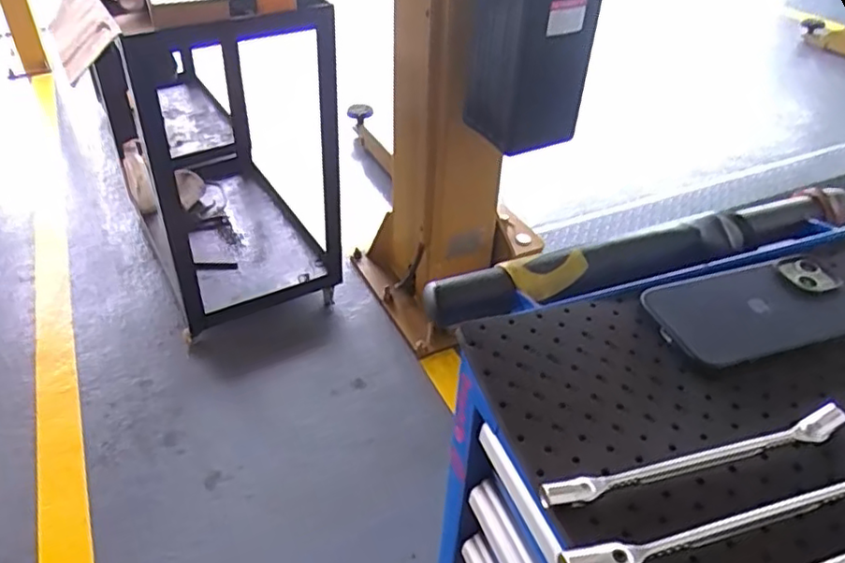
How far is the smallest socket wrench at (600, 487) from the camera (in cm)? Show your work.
Opposite edges: (540, 503), (844, 416)
Physical span parallel to the image plane: about 17.3 cm
Span in the image = sqrt((844 - 540)^2 + (503 - 416)^2) = 316 px
Focal length: about 640 px
Depth = focal length * physical span / span in the image = 640 * 17.3 / 316 = 35.0 cm
